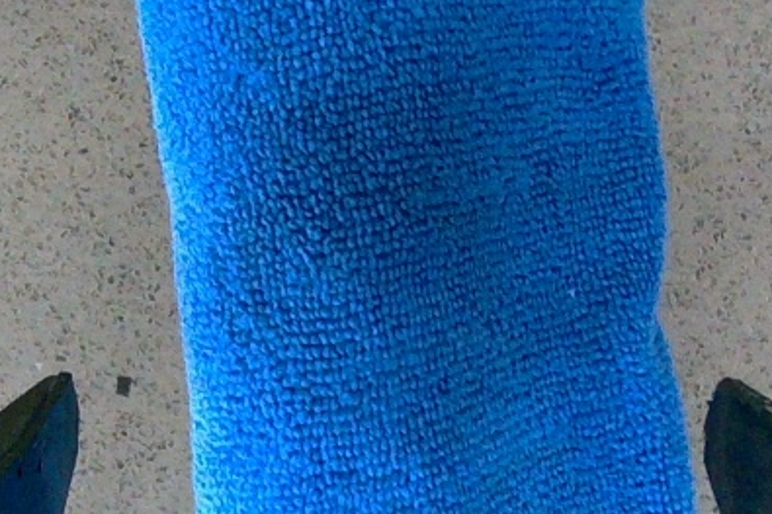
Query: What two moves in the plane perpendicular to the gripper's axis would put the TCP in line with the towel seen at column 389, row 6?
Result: 3 mm right / 40 mm up
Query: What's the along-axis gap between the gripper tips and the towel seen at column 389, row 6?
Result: 48 mm
